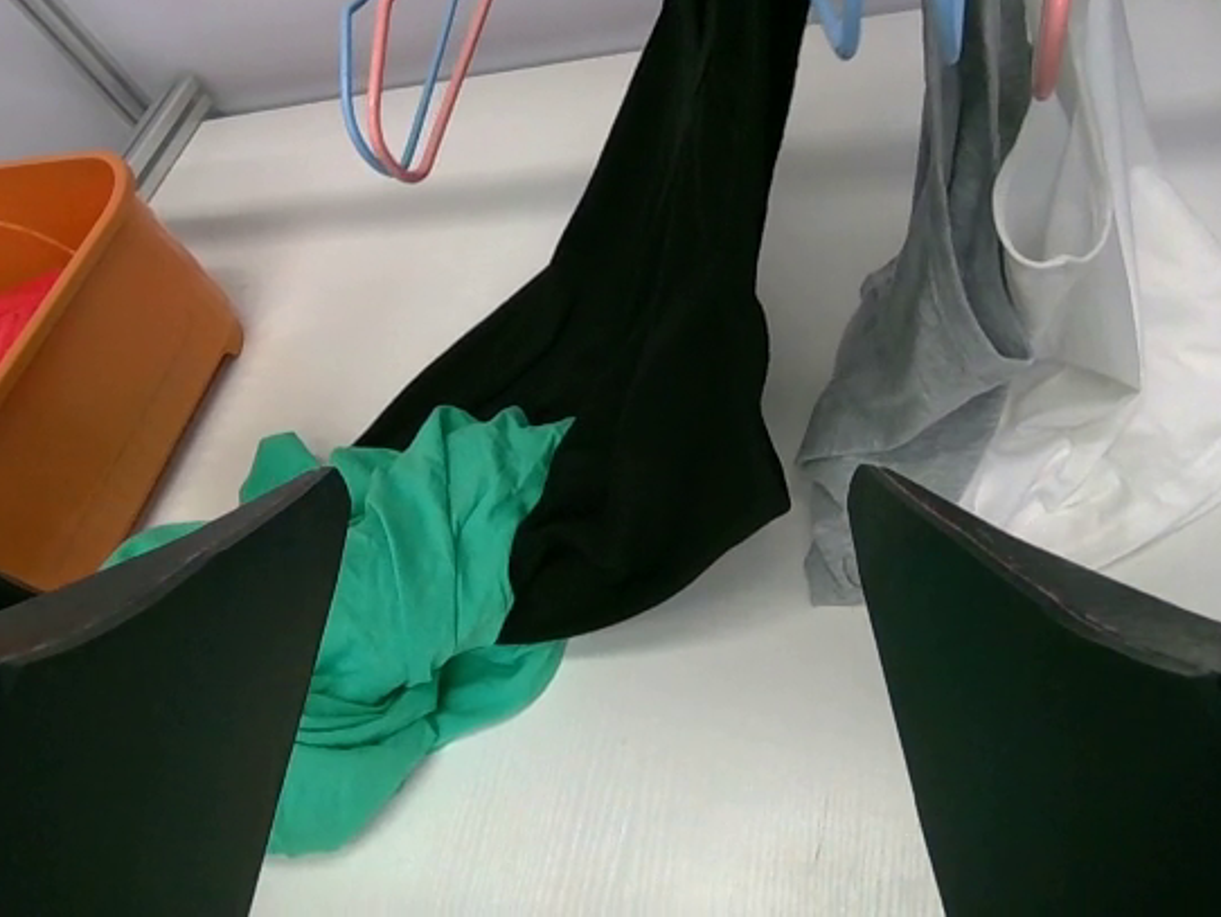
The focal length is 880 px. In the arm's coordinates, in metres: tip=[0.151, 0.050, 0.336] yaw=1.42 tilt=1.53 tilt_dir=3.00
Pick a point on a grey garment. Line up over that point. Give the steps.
Grey garment: pixel (931, 348)
Spot straight below the gripper: (832, 837)
Offset right in the image ≈ 0.083 m
Offset up in the image ≈ 0.159 m
Image right, in the arm's axes = (cos(yaw), sin(yaw)) = (cos(1.42), sin(1.42)) = (0.150, 0.989)
Image up, in the arm's axes = (-sin(yaw), cos(yaw)) = (-0.989, 0.150)
Move = offset right × image right + offset up × image up = 0.083 × (0.150, 0.989) + 0.159 × (-0.989, 0.150) = (-0.145, 0.106) m
Target = tip + move = (0.151, 0.050) + (-0.145, 0.106) = (0.006, 0.156) m
Length of the move = √((-0.145)² + 0.106²) = 0.180 m
Lined up before the move (within 0.02 m)? 0.180 ≥ 0.02, so no
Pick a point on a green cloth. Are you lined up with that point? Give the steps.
Green cloth: pixel (411, 670)
Spot straight below the gripper: (832, 837)
Offset right in the image ≈ -0.193 m
Offset up in the image ≈ 0.079 m
Image right, in the arm's axes = (cos(yaw), sin(yaw)) = (cos(1.42), sin(1.42)) = (0.150, 0.989)
Image up, in the arm's axes = (-sin(yaw), cos(yaw)) = (-0.989, 0.150)
Move = offset right × image right + offset up × image up = -0.193 × (0.150, 0.989) + 0.079 × (-0.989, 0.150) = (-0.107, -0.179) m
Target = tip + move = (0.151, 0.050) + (-0.107, -0.179) = (0.044, -0.129) m
Length of the move = √((-0.107)² + (-0.179)²) = 0.209 m
Lined up (within 0.02 m)? 0.209 ≥ 0.02, so no
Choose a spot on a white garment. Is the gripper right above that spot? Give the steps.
White garment: pixel (1172, 377)
Spot straight below the gripper: (832, 837)
Offset right in the image ≈ 0.207 m
Offset up in the image ≈ 0.199 m
Image right, in the arm's axes = (cos(yaw), sin(yaw)) = (cos(1.42), sin(1.42)) = (0.150, 0.989)
Image up, in the arm's axes = (-sin(yaw), cos(yaw)) = (-0.989, 0.150)
Move = offset right × image right + offset up × image up = 0.207 × (0.150, 0.989) + 0.199 × (-0.989, 0.150) = (-0.166, 0.235) m
Target = tip + move = (0.151, 0.050) + (-0.166, 0.235) = (-0.015, 0.285) m
Length of the move = √((-0.166)² + 0.235²) = 0.288 m
Lined up (within 0.02 m)? 0.288 ≥ 0.02, so no
